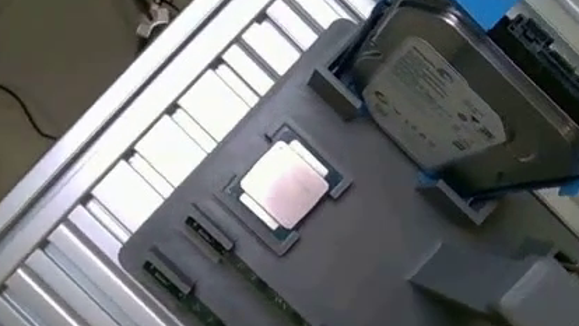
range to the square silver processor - 32.5 cm
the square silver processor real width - 4.2 cm
